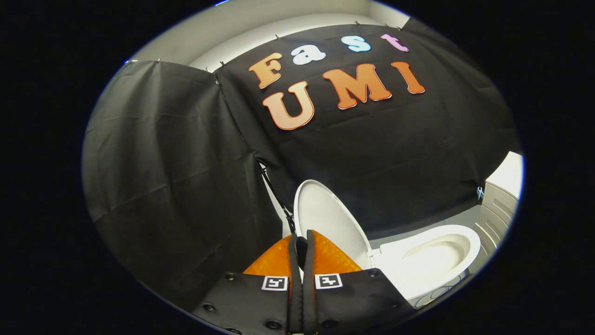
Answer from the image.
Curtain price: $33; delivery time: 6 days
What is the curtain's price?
It's $33.

What's the camera's distance to the point at (209,172) in inches?
Depth: 28.4 inches.

I need to know which is nearer the camera, the point at (251,137) or the point at (287,186).
the point at (251,137)

How much distance separates the camera from the black cloth at (176,177) in inches?
I'd say 21.1 inches.

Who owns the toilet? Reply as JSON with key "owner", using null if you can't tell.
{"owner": null}

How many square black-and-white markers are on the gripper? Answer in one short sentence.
There are two markers on the gripper.

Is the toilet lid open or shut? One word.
Open

the point at (255,65) vs the point at (392,236), which is further away
The point at (392,236) is further away.

